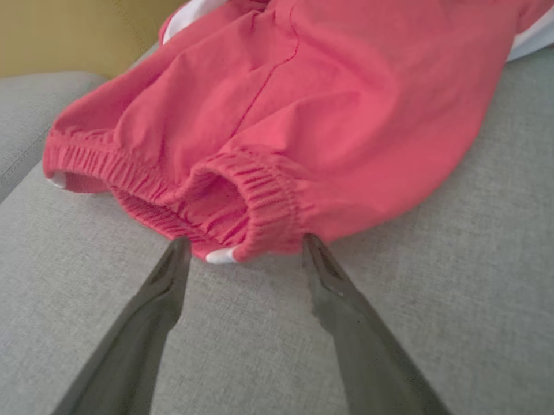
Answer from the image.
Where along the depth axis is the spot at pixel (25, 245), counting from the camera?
approximately 17.2cm
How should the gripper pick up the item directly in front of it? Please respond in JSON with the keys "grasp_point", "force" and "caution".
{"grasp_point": "the gathered edge nearest the fingers", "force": "gentle but firm", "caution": "avoid pinching the fabric surface underneath"}
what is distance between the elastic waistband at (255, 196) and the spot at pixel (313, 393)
approximately 7.4cm
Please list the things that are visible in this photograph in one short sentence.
A red garment with white details, a grey fabric surface, a yellowish object in the corner and two dark gripper fingers are visible.
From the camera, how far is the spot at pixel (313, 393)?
approximately 10.0cm
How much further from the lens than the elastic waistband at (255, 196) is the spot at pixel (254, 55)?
approximately 8.0cm
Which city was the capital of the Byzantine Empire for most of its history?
Constantinople
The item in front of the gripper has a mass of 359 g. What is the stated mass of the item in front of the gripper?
359 g
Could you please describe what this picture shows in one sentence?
The picture shows a red garment with a gathered elastic edge lying on a grey fabric surface, with two dark gripper fingers reaching towards it.
